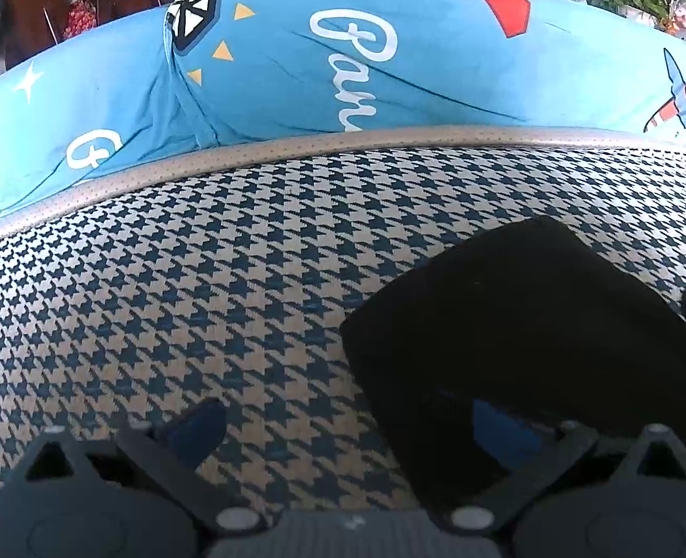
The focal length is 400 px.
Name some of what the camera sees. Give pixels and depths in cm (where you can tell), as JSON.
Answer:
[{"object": "houndstooth cushion", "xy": [186, 303], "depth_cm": 25.1}, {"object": "blue printed cover", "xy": [399, 75], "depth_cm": 35.7}, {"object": "black garment", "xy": [533, 346]}]

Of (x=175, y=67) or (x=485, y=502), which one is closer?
(x=485, y=502)

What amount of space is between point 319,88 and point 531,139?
0.229 metres

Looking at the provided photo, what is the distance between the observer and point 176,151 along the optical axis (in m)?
0.366

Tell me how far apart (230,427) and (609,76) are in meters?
0.543

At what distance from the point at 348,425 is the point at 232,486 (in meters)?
0.067

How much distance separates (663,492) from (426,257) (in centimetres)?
22.5

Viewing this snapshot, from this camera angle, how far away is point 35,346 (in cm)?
23.4

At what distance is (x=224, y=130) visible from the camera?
0.366 m

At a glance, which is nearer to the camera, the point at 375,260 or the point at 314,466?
the point at 314,466

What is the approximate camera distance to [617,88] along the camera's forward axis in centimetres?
37.1

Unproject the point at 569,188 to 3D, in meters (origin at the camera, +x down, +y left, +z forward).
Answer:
(-0.088, -0.209, 0.320)

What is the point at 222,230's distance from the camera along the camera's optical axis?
295 mm

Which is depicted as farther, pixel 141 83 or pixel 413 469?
pixel 141 83

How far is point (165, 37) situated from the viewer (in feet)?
1.016

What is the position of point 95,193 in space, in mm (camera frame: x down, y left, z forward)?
(-94, 258, 350)

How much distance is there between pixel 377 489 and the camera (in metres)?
0.170

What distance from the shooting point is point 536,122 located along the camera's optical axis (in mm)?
392
